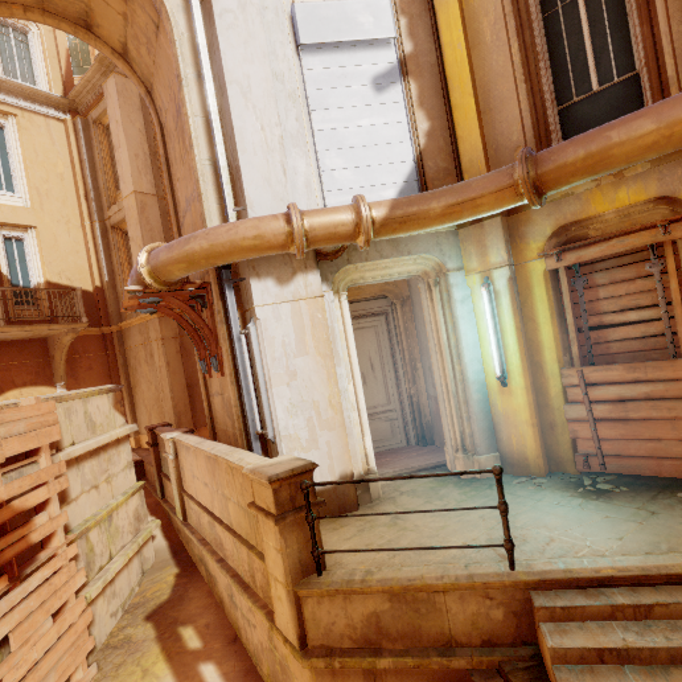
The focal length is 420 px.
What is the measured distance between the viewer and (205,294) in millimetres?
7087

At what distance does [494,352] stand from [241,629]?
5.72 meters

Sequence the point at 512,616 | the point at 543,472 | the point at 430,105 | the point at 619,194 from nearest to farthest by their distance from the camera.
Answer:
the point at 512,616 → the point at 619,194 → the point at 543,472 → the point at 430,105

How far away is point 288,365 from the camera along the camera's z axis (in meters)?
6.00

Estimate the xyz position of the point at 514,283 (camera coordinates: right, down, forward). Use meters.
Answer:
(2.56, -0.84, 6.32)

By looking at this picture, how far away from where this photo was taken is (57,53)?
15.7 metres

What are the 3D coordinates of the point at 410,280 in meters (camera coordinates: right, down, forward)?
(1.41, -1.22, 8.72)

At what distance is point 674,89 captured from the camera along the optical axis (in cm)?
511

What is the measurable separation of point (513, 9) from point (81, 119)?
51.0ft

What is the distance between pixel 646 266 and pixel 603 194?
1072 mm

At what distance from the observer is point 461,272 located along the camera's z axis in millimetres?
6671

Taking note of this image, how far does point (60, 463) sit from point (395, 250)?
5.91 m

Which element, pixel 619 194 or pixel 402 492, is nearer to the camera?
pixel 619 194

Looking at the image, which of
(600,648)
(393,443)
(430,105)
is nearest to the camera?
(600,648)

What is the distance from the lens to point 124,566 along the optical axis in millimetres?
7736

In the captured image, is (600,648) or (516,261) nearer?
(600,648)

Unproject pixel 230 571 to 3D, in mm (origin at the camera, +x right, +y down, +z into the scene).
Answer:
(-1646, 3437, 6169)

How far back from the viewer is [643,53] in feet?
17.9

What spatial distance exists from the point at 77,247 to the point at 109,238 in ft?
3.70

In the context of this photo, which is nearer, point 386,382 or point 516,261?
point 516,261

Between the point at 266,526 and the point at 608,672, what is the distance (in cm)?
320

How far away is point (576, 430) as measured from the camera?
600 cm

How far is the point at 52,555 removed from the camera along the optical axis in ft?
19.1
